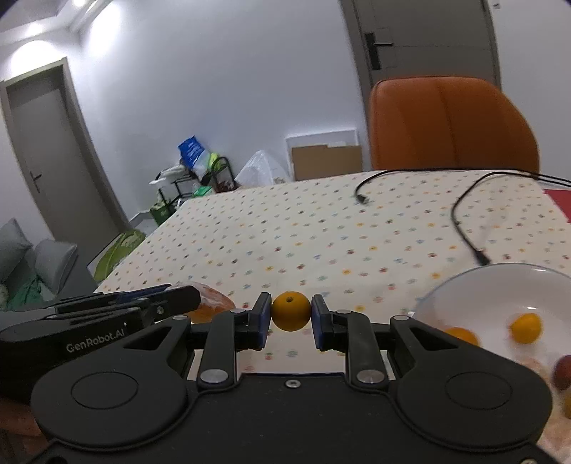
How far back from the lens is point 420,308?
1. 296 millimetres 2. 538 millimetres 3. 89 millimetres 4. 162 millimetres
4
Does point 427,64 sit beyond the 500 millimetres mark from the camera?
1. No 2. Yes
2
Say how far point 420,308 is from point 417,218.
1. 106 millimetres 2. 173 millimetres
2
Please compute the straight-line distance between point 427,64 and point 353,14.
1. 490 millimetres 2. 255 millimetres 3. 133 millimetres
1
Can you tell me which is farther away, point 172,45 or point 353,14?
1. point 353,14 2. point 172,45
2
